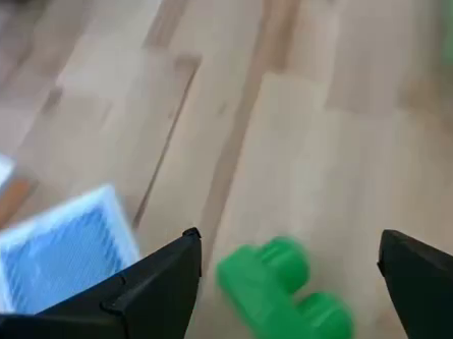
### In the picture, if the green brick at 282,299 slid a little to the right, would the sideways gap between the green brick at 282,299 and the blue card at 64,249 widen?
yes

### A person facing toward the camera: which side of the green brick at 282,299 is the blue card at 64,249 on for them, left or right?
right

